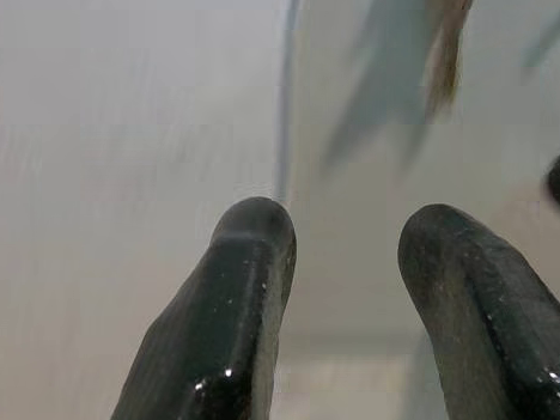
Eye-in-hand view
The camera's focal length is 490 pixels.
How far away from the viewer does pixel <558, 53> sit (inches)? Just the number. 6.5
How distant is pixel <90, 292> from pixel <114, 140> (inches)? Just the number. 2.2
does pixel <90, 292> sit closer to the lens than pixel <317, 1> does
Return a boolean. false
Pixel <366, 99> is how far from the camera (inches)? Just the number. 6.6
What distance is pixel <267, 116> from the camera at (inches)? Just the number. 6.6
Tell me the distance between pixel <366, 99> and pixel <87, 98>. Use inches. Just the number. 3.6
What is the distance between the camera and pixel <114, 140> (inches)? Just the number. 6.5
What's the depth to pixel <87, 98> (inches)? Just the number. 6.3
